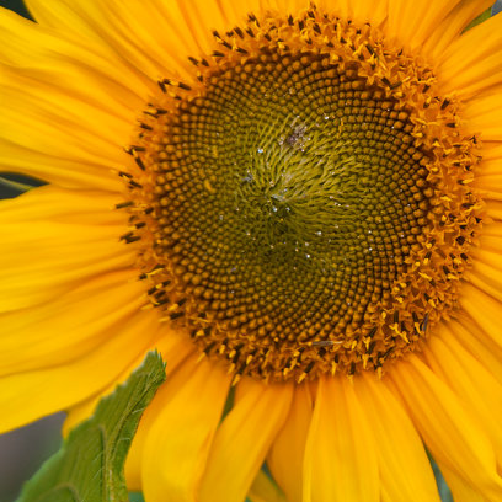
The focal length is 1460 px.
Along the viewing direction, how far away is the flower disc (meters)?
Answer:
0.334
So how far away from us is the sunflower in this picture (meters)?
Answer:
0.336
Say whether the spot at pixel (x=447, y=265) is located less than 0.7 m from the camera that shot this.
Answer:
yes
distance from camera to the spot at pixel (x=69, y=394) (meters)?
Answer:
0.316
